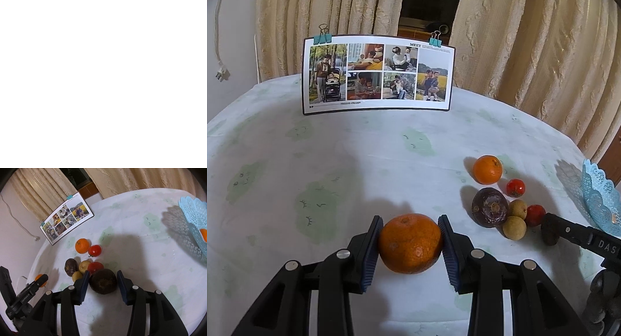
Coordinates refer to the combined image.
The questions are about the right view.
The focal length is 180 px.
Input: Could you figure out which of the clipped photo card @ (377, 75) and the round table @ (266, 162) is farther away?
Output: The farther one is the clipped photo card.
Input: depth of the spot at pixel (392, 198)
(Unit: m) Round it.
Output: 0.18 m or so.
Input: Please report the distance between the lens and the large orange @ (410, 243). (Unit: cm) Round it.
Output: Depth: 9 cm.
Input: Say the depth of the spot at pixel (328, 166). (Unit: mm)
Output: The spot at pixel (328, 166) sits about 193 mm away.
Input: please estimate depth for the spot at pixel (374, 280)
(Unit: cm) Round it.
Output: It's about 12 cm away.
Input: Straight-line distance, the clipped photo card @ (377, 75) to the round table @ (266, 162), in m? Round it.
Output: ~0.23 m
